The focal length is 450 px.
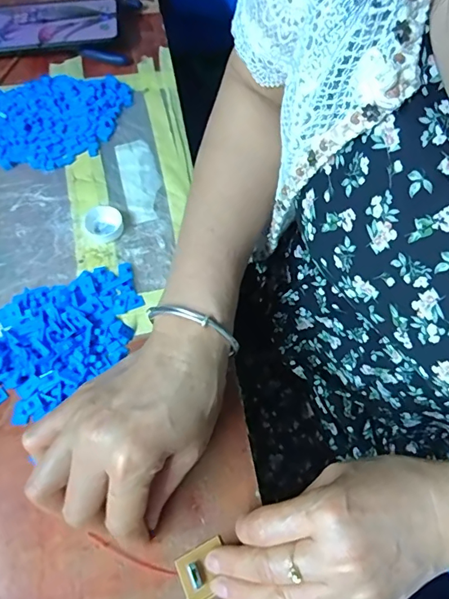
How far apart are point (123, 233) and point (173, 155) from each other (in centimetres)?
9.9

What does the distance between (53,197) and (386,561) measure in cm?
37.6

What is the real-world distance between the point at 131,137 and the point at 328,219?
0.949ft

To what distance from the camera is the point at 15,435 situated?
1.084 ft

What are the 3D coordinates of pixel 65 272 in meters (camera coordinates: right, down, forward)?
(-0.129, -0.023, 0.383)

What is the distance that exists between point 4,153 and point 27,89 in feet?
0.285

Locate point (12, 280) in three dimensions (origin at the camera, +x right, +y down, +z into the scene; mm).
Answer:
(-170, -17, 382)

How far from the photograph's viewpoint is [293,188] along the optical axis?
0.257 metres

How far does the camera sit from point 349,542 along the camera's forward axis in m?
0.226

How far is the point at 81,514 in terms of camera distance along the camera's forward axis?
262 millimetres

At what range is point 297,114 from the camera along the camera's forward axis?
0.826ft

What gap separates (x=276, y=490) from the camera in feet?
1.292

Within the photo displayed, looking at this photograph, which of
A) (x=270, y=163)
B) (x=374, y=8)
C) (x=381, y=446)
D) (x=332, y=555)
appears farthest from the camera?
(x=381, y=446)

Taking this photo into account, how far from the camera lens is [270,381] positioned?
0.430 m

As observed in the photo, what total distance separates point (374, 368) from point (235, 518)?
14.1 cm

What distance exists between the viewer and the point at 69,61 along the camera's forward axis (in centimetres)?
51.7

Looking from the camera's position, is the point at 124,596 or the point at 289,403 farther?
the point at 289,403

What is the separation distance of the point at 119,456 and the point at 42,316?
6.20 inches

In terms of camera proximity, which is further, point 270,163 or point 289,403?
point 289,403

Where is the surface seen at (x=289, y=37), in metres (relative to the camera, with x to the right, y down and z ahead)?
(0.040, -0.163, 0.264)

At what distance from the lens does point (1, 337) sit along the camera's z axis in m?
0.353

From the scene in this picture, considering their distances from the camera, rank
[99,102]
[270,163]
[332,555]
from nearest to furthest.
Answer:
[332,555], [270,163], [99,102]
